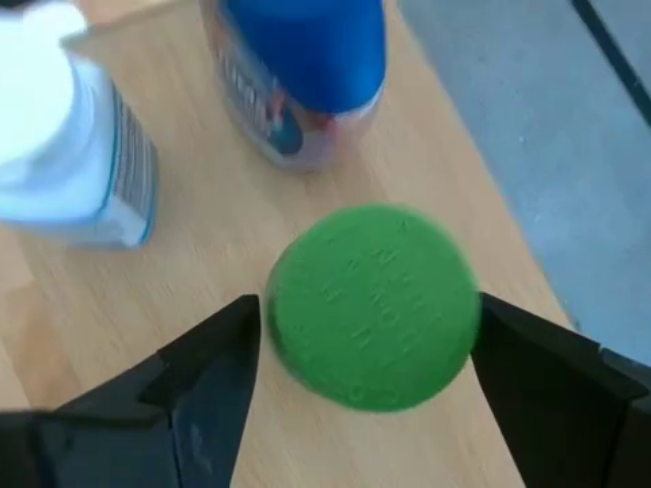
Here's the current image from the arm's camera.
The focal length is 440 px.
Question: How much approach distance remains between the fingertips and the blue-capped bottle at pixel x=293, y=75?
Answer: 34 mm.

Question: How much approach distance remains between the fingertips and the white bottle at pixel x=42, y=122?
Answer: 7 mm.

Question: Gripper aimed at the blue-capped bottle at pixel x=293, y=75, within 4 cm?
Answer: No.

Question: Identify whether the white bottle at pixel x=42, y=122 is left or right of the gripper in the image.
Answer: Left.

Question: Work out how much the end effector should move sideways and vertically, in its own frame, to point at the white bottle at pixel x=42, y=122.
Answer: Left by 75 mm, then up by 46 mm.

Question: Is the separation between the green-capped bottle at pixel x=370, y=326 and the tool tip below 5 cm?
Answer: Yes.

